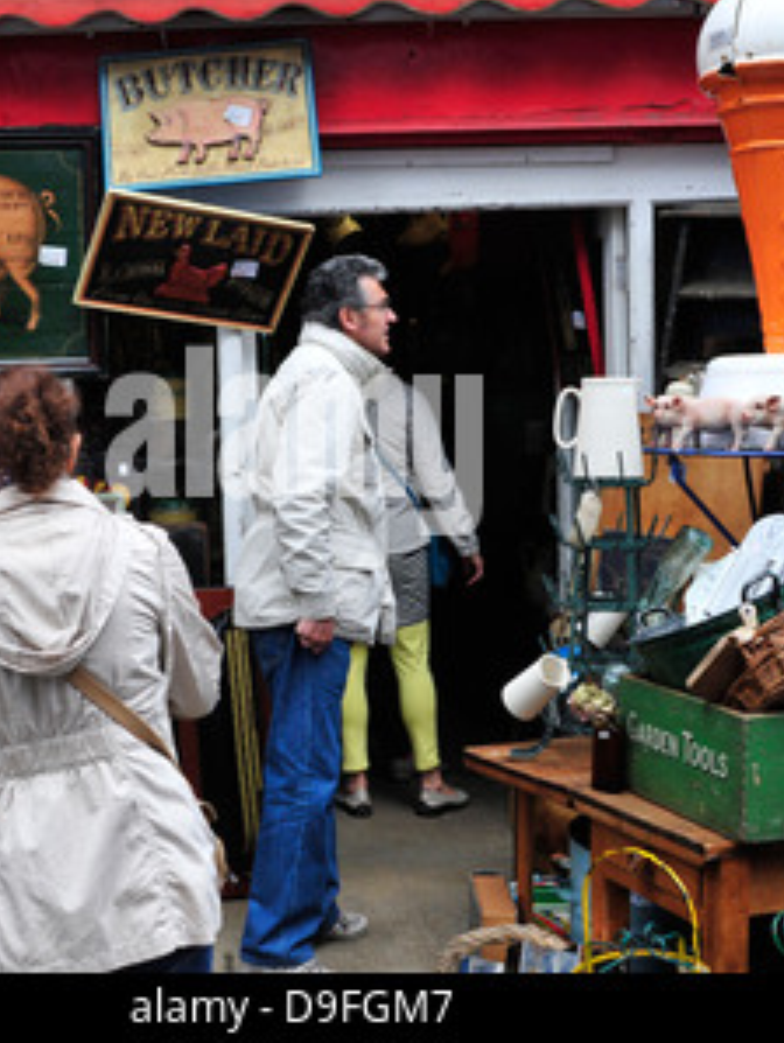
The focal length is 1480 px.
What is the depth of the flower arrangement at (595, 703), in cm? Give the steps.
Edge pixels: (566, 706), (617, 706)
Real size: about 13.9 cm
Size in the image = 617 - 566 = 51 px
Depth = focal length * real size / size in the image = 1480 * 13.9 / 51 = 403.4 cm
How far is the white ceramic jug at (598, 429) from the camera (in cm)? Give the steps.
Edge pixels: (598, 376), (598, 481)
Real size: about 30.6 cm
Size in the image = 481 - 376 = 105 px
Depth = focal length * real size / size in the image = 1480 * 30.6 / 105 = 431.3 cm
